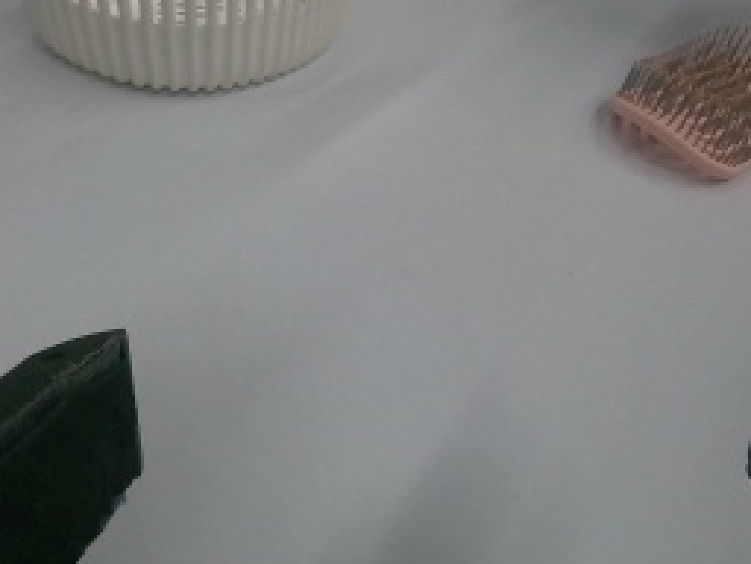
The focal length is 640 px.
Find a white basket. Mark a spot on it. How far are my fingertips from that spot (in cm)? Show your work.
Where the fingertips would meet: at (441, 354), depth ≈ 11.4 cm
White basket: at (242, 13), depth ≈ 24.5 cm
Forward = object depth − fingertip depth = 24.5 − 11.4 = 13.1 cm
Right of the fingertips ≈ -6.6 cm
Down from the fingertips ≈ -12.3 cm
Distance = √(forward² + right² + down²) = √(13.1² + (-6.6)² + (-12.3)²) = 19.1 cm
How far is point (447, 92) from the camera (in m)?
0.308
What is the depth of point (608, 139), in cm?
30.7
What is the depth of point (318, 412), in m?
0.183
